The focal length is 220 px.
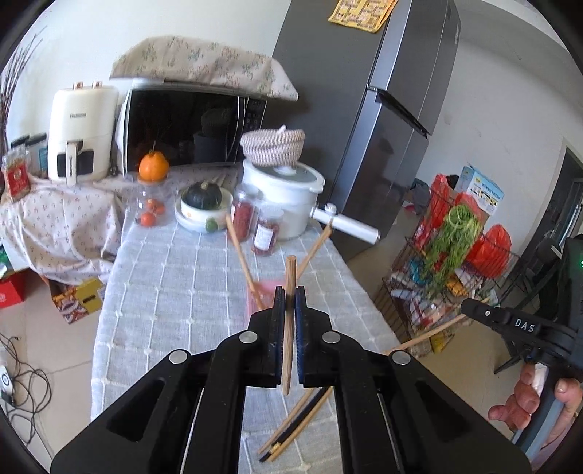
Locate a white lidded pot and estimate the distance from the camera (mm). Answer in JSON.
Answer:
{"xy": [282, 190], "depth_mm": 551}

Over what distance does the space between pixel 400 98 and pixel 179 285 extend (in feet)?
2.943

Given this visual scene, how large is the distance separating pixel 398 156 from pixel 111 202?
3.697 feet

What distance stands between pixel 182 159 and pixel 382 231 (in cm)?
121.5

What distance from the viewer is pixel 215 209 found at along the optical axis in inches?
22.74

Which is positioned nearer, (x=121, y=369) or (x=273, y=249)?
(x=121, y=369)

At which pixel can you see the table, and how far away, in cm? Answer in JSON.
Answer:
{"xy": [175, 277], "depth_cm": 43.6}

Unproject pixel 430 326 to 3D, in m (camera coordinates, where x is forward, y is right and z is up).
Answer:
(0.540, 0.416, -0.263)

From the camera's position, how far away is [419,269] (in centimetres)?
62.5

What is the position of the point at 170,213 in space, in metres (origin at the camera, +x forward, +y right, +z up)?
(0.606, -0.364, 0.076)

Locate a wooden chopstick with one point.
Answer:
(290,321)

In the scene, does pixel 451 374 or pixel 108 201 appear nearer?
pixel 108 201

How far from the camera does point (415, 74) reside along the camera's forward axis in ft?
1.959

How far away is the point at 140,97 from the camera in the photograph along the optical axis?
0.396m

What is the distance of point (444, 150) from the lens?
220.3 cm

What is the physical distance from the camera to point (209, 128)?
0.607m

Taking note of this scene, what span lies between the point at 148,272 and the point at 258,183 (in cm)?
34.3

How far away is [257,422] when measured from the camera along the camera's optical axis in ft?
0.817

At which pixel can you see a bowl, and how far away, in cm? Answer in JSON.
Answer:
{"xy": [199, 215], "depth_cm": 53.6}

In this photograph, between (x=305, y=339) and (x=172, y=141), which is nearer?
(x=305, y=339)

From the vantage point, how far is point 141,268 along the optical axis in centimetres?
41.9
